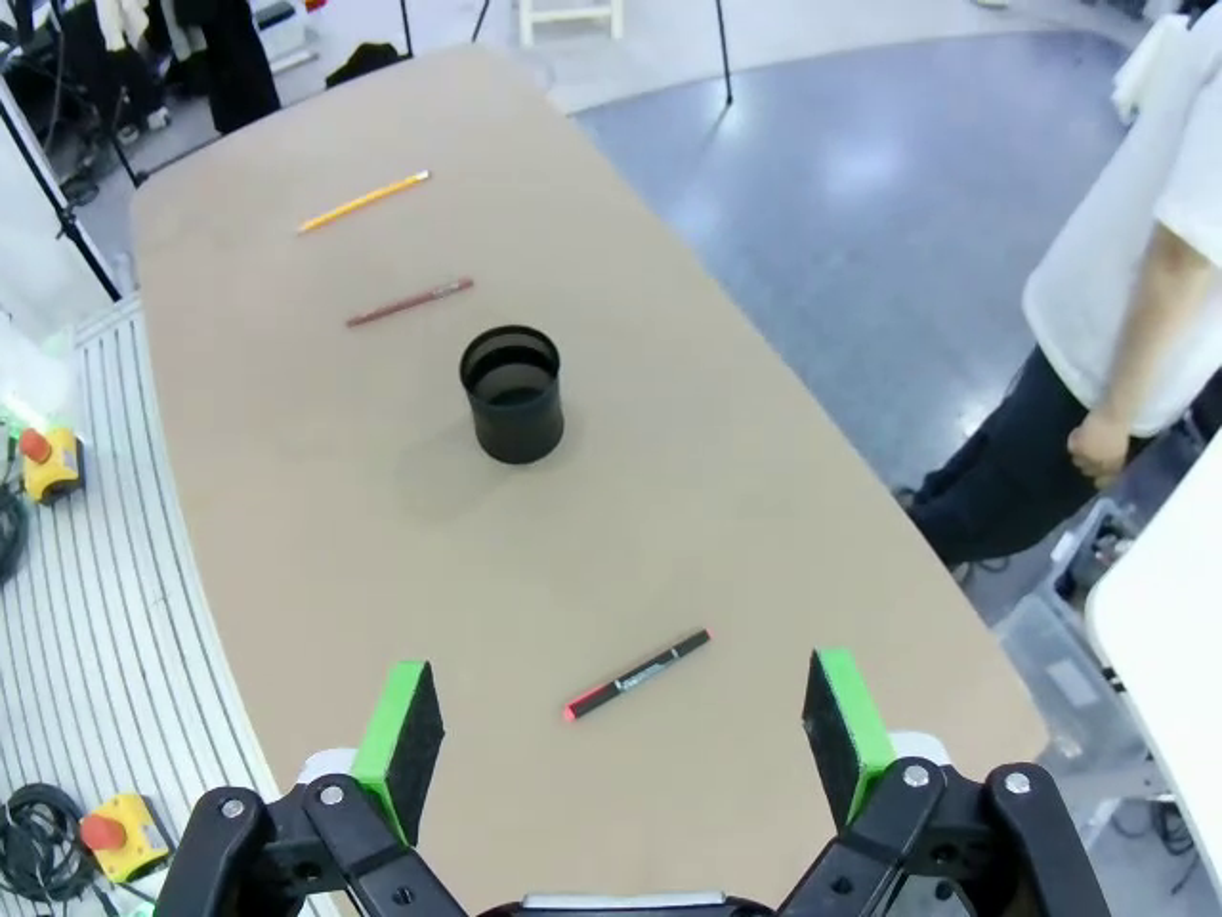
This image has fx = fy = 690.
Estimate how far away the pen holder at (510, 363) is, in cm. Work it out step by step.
Physical size ≈ 12.0 cm
Edges: (507, 327), (515, 463)
Apparent size = √((515 − 507)² + (463 − 327)²) = 136 px
Distance = focal length × physical size ÷ apparent size = 690 × 12.0 ÷ 136 = 60.9 cm
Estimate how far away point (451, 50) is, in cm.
93.7
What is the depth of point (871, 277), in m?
2.01
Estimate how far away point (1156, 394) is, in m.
0.72
